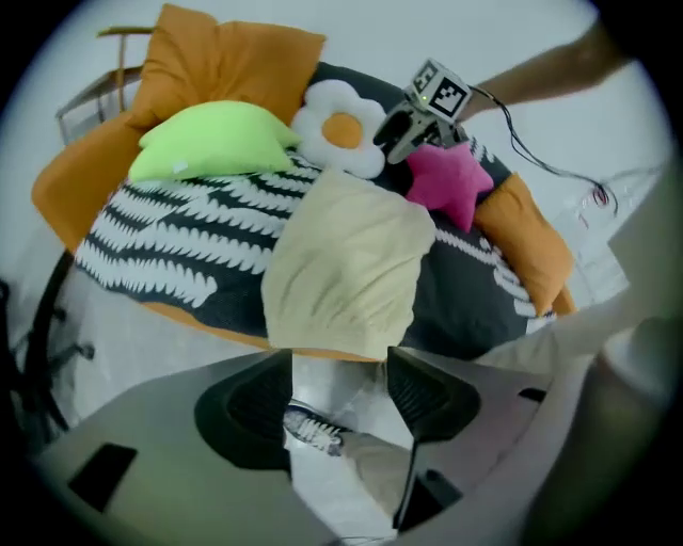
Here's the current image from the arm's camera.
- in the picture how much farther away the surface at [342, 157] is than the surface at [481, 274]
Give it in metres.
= 0.053
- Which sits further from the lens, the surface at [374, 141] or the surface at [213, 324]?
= surface at [374, 141]
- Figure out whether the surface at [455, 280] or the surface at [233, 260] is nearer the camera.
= surface at [233, 260]
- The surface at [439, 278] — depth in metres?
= 0.298
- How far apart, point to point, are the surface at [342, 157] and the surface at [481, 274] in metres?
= 0.498
